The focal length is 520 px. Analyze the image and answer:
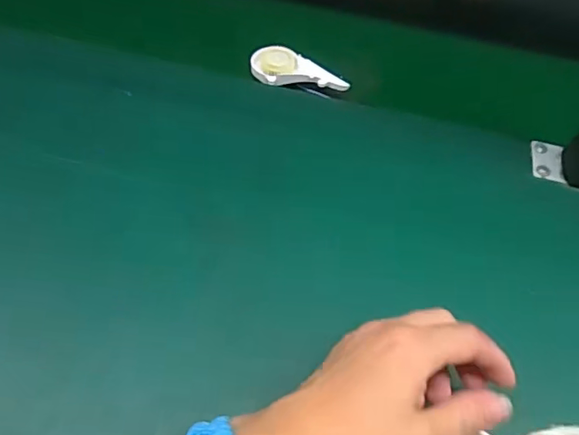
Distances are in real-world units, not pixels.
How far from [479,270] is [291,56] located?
25.2 cm

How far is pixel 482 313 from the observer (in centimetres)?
42.3

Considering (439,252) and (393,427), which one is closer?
(393,427)

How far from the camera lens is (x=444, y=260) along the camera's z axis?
436mm

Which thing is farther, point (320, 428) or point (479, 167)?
point (479, 167)

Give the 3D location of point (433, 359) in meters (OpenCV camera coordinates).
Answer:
(0.073, 0.072, 0.267)

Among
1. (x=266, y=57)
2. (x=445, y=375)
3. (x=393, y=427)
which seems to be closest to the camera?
(x=393, y=427)

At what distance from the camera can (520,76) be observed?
537 millimetres

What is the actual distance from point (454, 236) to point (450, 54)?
0.22 meters

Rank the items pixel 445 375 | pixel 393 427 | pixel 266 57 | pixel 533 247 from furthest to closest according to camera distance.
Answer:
pixel 266 57
pixel 533 247
pixel 445 375
pixel 393 427

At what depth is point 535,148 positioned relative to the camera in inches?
18.30

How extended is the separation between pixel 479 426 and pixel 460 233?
0.20m

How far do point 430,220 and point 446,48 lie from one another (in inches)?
8.65

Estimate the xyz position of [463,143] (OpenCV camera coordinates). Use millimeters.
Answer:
(149, -64, 454)

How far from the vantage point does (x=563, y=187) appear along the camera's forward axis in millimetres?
446

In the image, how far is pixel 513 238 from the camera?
435 millimetres

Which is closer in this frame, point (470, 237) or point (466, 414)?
point (466, 414)

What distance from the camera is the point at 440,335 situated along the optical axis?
10.84 inches

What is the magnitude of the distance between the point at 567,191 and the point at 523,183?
0.04m

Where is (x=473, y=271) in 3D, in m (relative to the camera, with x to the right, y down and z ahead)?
(0.150, 0.044, 0.433)

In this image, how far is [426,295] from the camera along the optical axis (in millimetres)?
431

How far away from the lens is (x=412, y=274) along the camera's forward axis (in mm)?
435

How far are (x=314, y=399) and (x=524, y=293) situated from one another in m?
0.24
